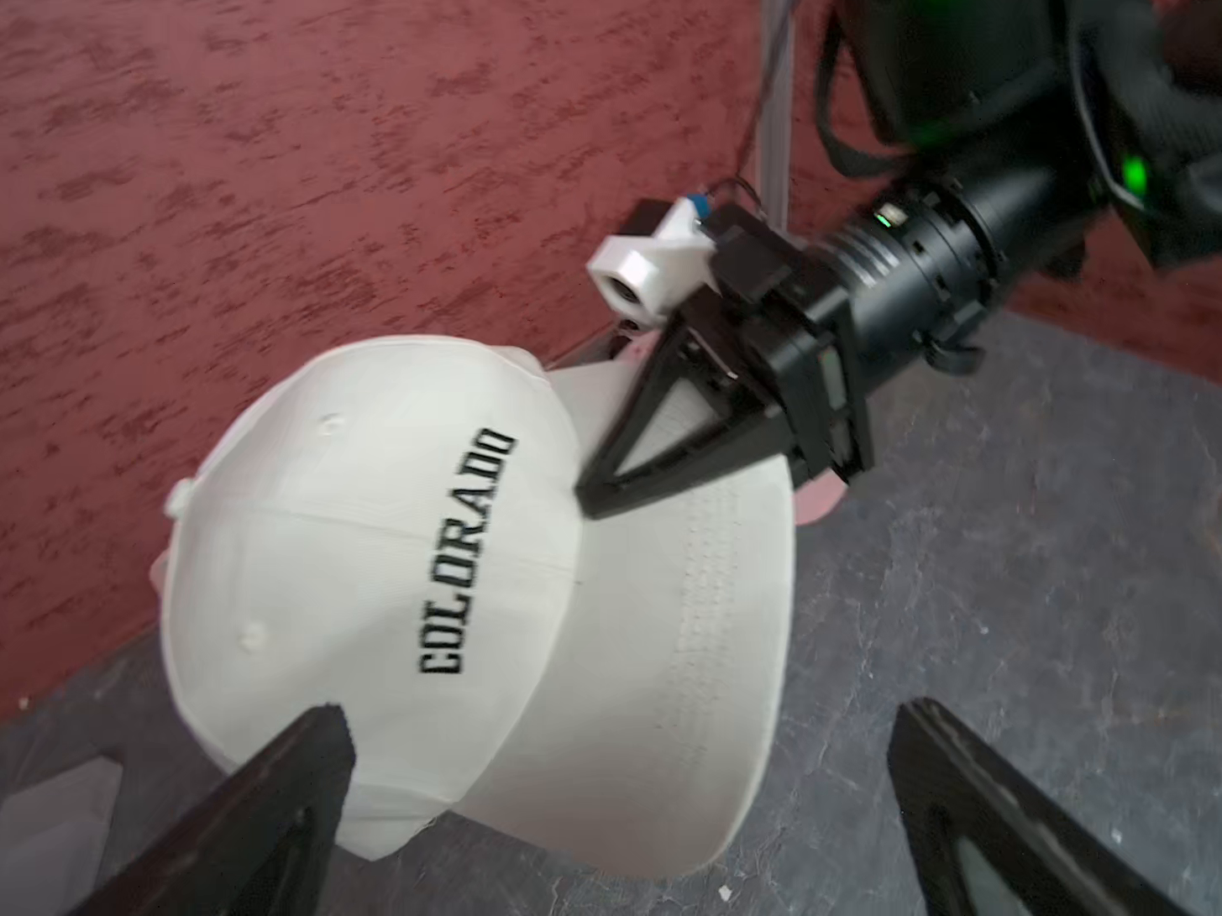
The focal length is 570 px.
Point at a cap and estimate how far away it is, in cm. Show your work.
Position in the image: (545, 658)
Edges: (162, 582), (787, 623)
Apparent size = sqrt((787 - 162)^2 + (623 - 582)^2) = 626 px
Physical size: about 19.8 cm
Depth = focal length * physical size / apparent size = 570 * 19.8 / 626 = 18.0 cm
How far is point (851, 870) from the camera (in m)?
0.345
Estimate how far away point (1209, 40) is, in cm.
15.0
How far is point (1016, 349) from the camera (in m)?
0.634
